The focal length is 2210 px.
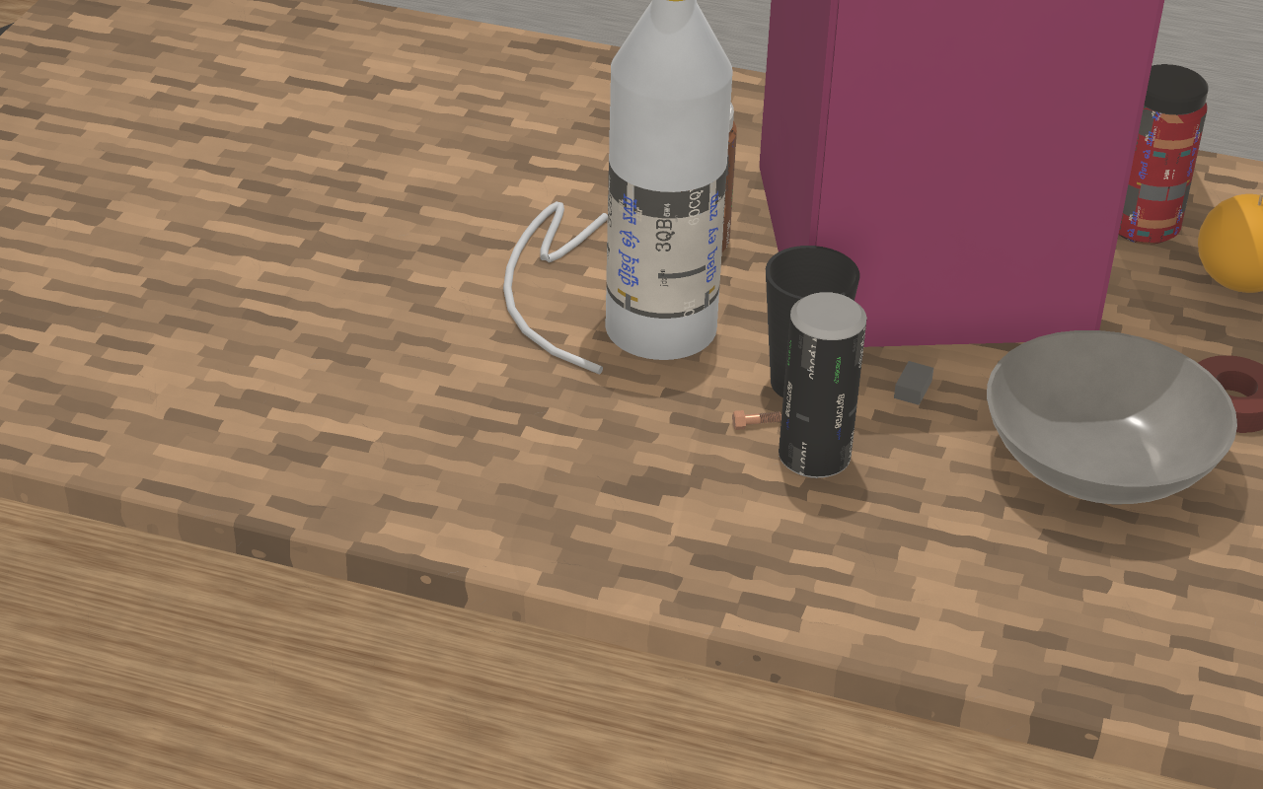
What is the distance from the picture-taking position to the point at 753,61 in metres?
2.366

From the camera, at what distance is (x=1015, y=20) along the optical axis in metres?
1.548

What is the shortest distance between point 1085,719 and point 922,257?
408mm

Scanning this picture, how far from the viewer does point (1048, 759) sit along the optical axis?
260.4 centimetres

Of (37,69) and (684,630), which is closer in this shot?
(684,630)

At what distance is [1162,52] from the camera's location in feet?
7.273

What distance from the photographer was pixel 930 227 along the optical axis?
1655mm

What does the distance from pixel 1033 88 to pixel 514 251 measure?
1.483 ft

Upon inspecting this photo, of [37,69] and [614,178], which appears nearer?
[614,178]

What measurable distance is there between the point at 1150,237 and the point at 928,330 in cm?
24.2

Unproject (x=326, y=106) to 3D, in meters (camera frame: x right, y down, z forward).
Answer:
(-0.274, -0.259, 1.979)

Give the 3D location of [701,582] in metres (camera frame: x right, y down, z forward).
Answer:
(0.048, 0.129, 1.511)

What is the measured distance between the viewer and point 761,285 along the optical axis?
178.2cm

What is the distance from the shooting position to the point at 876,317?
1.704 metres

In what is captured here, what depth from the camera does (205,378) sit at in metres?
1.672

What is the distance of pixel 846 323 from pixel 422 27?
73.3 cm

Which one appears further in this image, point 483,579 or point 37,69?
point 37,69
